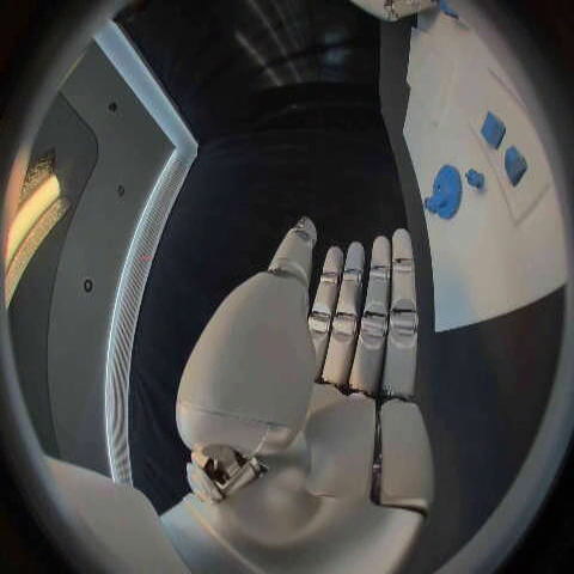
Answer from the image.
Tell me the distance between the camera and the spot at column 178, row 237. I need it in centimeters. -> 108.1 centimetres
Which of the spot at column 162, row 252 and the spot at column 215, row 273 is at the greater distance from the camera? -> The spot at column 162, row 252
Quick one: depth of the spot at column 295, row 146? I need it in centimeters. -> 89.7 centimetres
Judge whether the spot at column 194, row 298 lies more than 160 centimetres away from the camera. Answer yes or no. -> No
What's the difference between how far the spot at column 153, row 269 is and how far the spot at column 288, row 181 is from the camera? I need it in centimeters. -> 29.9 centimetres
